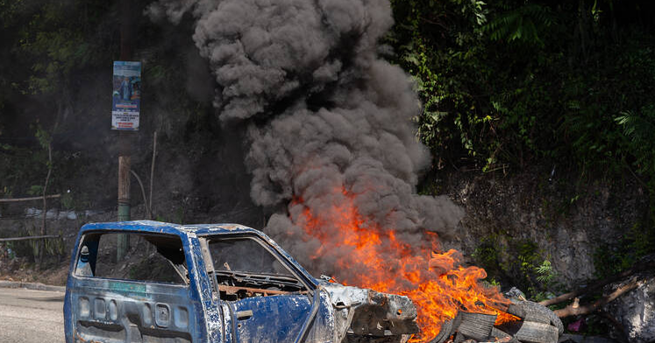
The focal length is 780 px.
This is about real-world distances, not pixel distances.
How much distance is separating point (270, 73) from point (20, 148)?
12.7m

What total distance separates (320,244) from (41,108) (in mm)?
14692

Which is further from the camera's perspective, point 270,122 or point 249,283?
point 270,122

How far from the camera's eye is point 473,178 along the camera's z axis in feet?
44.6

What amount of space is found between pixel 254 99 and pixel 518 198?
4.64 metres

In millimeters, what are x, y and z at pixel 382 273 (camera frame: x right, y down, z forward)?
(712, 1315, 10054)

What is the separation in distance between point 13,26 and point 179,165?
24.3 ft

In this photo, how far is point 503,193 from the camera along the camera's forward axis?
13.2 metres

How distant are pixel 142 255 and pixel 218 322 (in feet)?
35.5

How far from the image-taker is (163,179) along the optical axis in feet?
61.8

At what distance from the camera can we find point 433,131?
13.5 m

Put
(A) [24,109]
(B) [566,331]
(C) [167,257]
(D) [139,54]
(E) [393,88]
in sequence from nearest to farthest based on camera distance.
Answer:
1. (C) [167,257]
2. (B) [566,331]
3. (E) [393,88]
4. (D) [139,54]
5. (A) [24,109]

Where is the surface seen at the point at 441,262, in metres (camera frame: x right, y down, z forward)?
(1.45, 1.15, 9.93)

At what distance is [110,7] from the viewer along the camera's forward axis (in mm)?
20488

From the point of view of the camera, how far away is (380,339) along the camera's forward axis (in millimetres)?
7634

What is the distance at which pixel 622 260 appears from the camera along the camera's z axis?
11664 mm

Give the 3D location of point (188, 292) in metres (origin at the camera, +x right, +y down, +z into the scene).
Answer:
(-0.98, 0.86, 5.55)

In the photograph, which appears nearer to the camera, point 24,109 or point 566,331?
point 566,331

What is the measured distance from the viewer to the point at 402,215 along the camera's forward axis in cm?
1167

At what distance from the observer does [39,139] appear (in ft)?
69.8

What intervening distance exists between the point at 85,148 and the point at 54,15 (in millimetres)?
3678

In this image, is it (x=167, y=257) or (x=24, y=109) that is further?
(x=24, y=109)

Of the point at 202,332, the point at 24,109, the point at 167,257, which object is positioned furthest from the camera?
the point at 24,109
